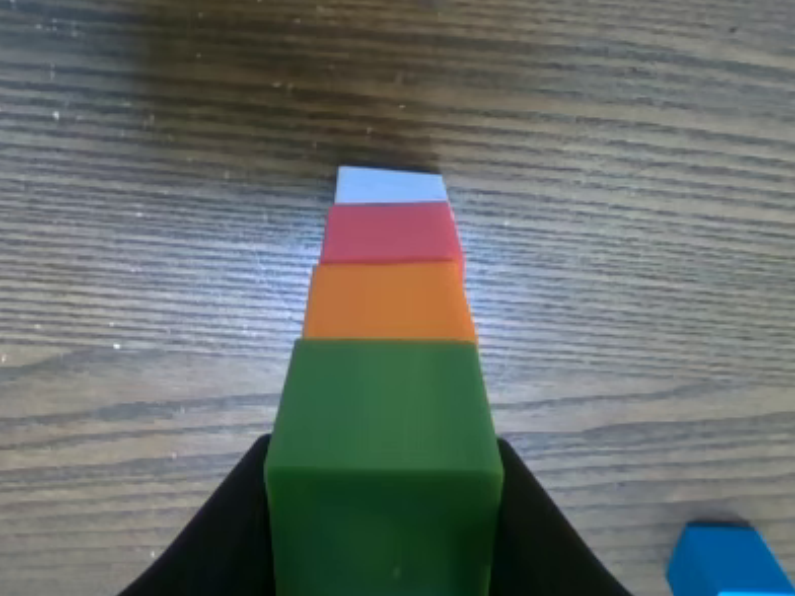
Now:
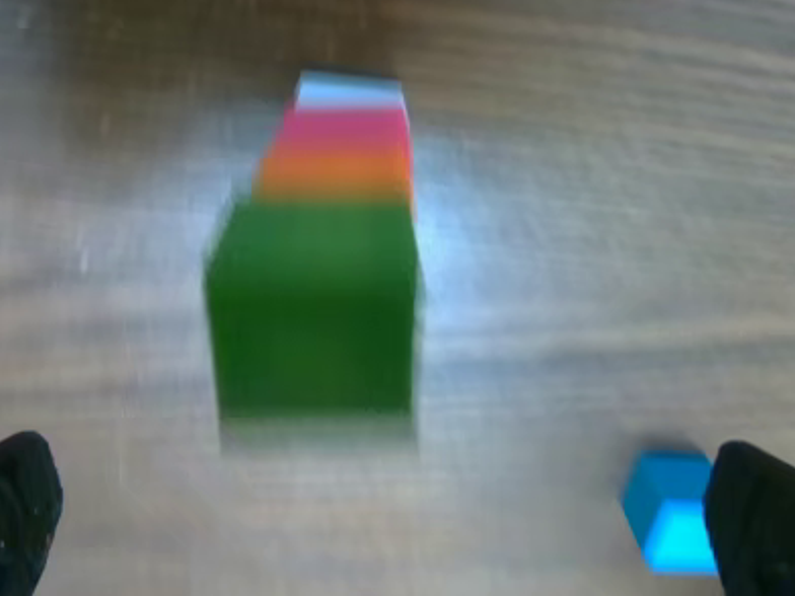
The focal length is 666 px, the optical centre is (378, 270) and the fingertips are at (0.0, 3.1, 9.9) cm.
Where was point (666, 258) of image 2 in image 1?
[712, 331]
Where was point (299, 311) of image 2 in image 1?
[367, 495]
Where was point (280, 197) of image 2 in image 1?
[336, 342]
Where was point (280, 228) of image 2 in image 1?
[340, 383]
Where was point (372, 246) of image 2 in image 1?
[441, 410]
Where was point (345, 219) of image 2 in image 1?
[409, 373]
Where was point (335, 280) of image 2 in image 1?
[406, 462]
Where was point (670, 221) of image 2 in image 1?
[716, 295]
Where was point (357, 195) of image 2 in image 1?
[419, 343]
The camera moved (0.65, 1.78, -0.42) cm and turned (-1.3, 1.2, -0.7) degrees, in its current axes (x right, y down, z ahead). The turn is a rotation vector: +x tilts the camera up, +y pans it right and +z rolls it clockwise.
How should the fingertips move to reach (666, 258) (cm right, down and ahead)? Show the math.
Same point in image 1: (712, 331)
Lens distortion: small
Without the rotation = (712, 331) rotated by (1.3, -1.2, 0.7) degrees = (693, 319)
Disparity in y = 319 - 258 = 61 px
Pixels from centre = 319 - 270 = 49 px
Depth = (focal length * move down - pixels from centre * move ahead) / disparity = (666 * 1.78 - 49 * (-0.42)) / 61 = (1185.48 - (-20.58)) / 61 = 1206.06 / 61 = 19.8 cm
Right of the camera = (x - centre x) * depth / focal length = (666 - 378) * 19.8 / 666 = 8.6 cm
Down from the camera = (y - centre y) * depth / focal length = (258 - 270) * 19.8 / 666 = -0.4 cm
Offset = (right, down, depth) - fingertips = (8.6, -0.4, 19.8) - (0.0, 3.1, 9.9) = (8.6, -3.5, 9.9) cm
Between the fingers? no
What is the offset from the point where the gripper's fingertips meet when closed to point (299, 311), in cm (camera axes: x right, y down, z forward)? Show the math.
Same point in image 1: (367, 495)
Lens distortion: small
Without the rotation = (367, 495) rotated by (1.3, -1.2, 0.7) degrees = (351, 478)
Disparity in y = 478 - 311 = 167 px
Pixels from centre = 478 - 270 = 208 px
Depth = (focal length * move down - pixels from centre * move ahead) / disparity = (666 * 1.78 - 208 * (-0.42)) / 167 = (1185.48 - (-87.36)) / 167 = 1272.84 / 167 = 7.6 cm
Right of the camera = (x - centre x) * depth / focal length = (299 - 378) * 7.6 / 666 = -0.9 cm
Down from the camera = (y - centre y) * depth / focal length = (311 - 270) * 7.6 / 666 = 0.5 cm
Offset = (right, down, depth) - fingertips = (-0.9, 0.5, 7.6) - (0.0, 3.1, 9.9) = (-0.9, -2.6, -2.3) cm
Between the fingers? no
